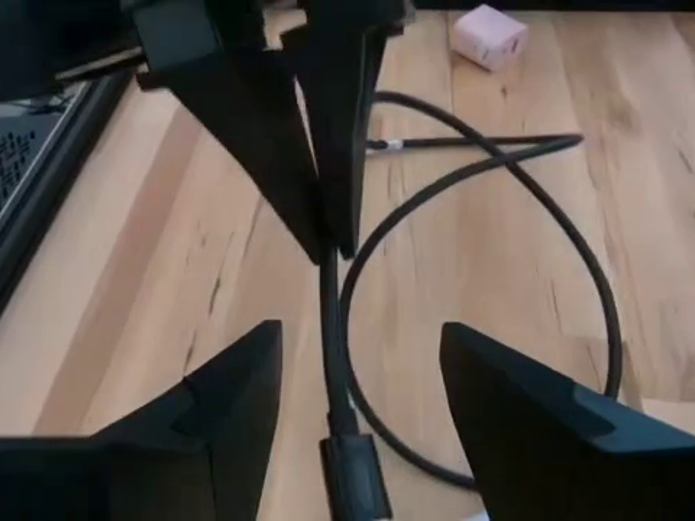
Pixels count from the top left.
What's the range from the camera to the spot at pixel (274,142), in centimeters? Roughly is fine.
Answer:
13cm
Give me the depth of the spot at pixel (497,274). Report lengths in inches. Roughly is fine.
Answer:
11in
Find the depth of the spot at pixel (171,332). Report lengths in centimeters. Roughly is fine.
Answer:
26cm
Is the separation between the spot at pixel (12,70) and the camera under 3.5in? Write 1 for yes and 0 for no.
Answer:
0
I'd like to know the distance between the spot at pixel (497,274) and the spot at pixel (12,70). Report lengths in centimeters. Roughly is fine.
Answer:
25cm
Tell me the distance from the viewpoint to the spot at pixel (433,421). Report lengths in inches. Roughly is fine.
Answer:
9in
